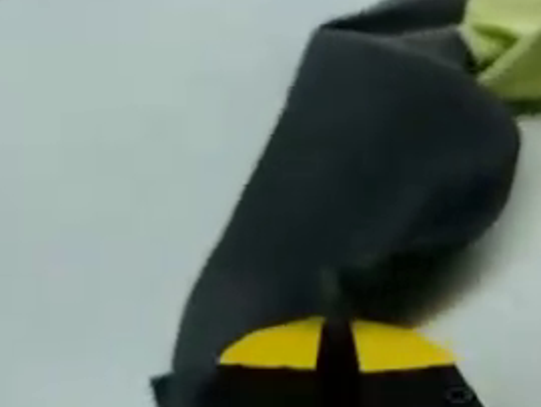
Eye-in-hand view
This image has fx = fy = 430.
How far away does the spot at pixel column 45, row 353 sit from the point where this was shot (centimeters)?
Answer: It's 16.8cm away.
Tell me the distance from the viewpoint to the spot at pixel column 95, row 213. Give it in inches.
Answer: 8.5in from the camera.
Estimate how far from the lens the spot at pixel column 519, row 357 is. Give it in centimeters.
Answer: The camera is 11.9cm from the spot at pixel column 519, row 357.
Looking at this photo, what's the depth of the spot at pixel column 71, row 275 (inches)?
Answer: Roughly 7.6in from the viewpoint.
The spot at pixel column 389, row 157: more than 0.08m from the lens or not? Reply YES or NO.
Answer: YES.
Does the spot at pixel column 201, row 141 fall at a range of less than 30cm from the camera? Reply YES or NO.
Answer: YES.
